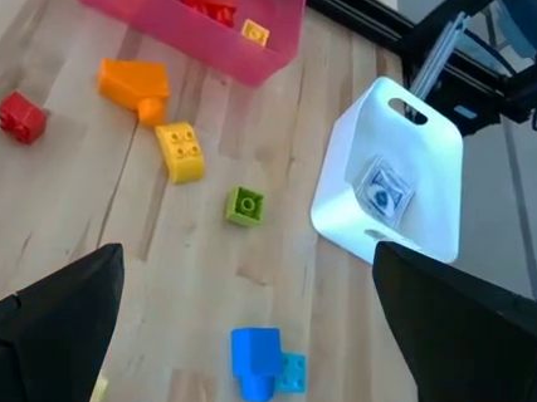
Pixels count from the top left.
Reading the image from its right edge, does the red die near (x=24, y=118) come later than the green die near (x=244, y=201)?
yes
Scanning the photo from the right edge inward, does the green die near (x=244, y=201) show up later than the red die near (x=24, y=118)?
no
Which of the red die near (x=24, y=118) or the green die near (x=244, y=201) would a wiper moving upward from the image's bottom border reach sooner?
the green die
